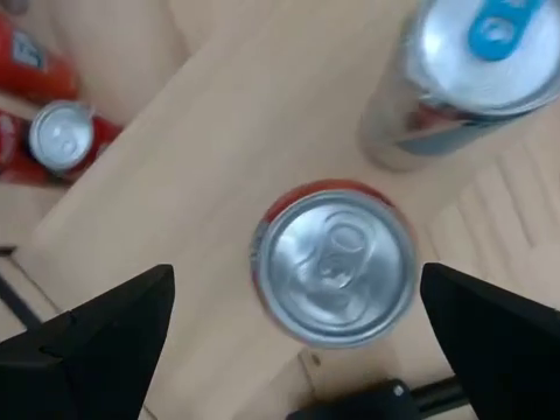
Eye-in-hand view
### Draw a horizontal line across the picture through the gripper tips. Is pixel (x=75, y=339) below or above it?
In the picture, pixel (x=75, y=339) is below the gripper tips.

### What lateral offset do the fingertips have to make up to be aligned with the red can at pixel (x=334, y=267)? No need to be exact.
For the red can at pixel (x=334, y=267): 13 millimetres right.

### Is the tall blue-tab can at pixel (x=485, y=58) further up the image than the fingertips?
Yes.

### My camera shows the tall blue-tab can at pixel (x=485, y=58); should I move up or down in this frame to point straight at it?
The gripper should go up.

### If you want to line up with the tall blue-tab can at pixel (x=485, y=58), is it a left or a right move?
Hmm, right.

